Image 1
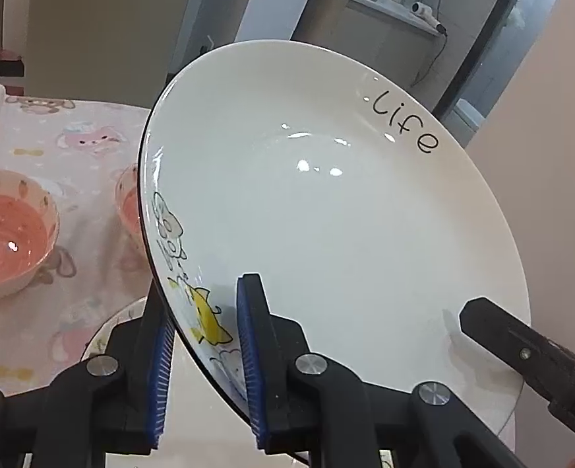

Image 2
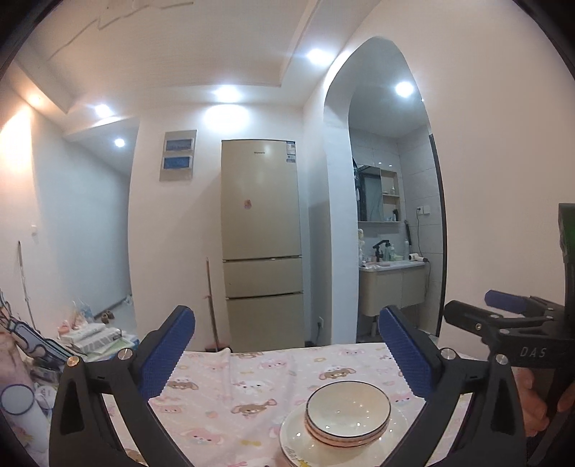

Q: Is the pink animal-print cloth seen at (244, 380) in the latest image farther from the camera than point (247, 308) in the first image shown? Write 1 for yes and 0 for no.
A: 1
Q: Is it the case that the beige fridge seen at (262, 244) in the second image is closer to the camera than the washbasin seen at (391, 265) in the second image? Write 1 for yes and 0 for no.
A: 1
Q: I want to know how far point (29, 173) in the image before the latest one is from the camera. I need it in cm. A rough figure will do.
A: 37
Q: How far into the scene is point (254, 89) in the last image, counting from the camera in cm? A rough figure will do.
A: 168
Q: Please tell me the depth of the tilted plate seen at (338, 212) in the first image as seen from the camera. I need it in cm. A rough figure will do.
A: 19
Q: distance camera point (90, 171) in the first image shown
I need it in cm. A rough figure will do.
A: 41
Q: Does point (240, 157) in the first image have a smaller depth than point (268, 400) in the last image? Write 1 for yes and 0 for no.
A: 1
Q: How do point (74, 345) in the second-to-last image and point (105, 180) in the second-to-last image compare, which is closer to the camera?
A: point (74, 345) in the second-to-last image
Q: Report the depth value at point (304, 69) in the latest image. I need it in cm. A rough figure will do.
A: 140
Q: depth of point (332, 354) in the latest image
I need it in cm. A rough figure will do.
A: 60
